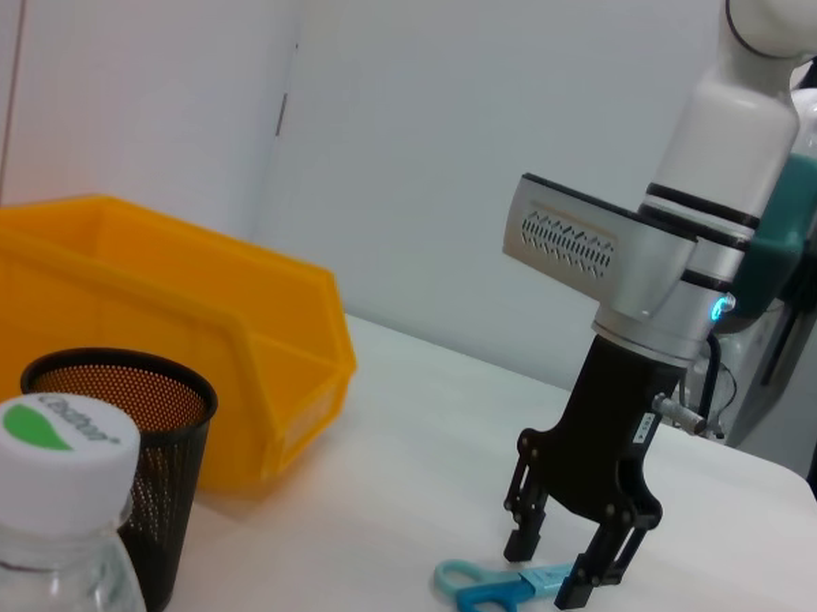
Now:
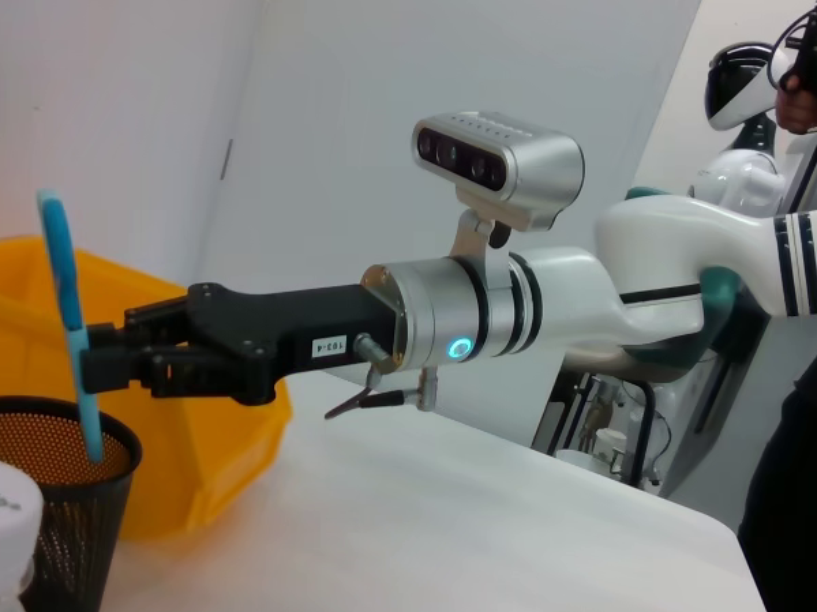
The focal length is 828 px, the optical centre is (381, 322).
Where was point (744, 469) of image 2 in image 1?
[812, 421]
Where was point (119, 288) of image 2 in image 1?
[185, 243]
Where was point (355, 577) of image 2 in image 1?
[425, 525]
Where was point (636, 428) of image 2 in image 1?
[700, 381]
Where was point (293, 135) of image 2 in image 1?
[348, 87]
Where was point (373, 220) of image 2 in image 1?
[430, 171]
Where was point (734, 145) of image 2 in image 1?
[802, 83]
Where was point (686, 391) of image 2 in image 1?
[752, 342]
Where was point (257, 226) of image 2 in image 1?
[313, 182]
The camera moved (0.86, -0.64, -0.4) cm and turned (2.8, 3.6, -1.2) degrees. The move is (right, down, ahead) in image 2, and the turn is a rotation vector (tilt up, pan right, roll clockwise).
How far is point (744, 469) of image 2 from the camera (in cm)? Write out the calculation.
Match in image 1: (812, 421)
Lens distortion: small
With the camera's turn undone = (812, 421) rotated by (-2.8, -3.6, 1.2) degrees = (748, 467)
Disparity in x = 748 − 744 = 4 px, too small to triangulate
Depth by eye ≈ 198.9 cm
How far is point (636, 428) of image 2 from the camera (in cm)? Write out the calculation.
Match in image 1: (700, 381)
Lens distortion: small
With the camera's turn undone = (700, 381) rotated by (-2.8, -3.6, 1.2) degrees = (641, 426)
Disparity in x = 641 − 636 = 5 px, too small to triangulate
Depth by eye ≈ 173.8 cm
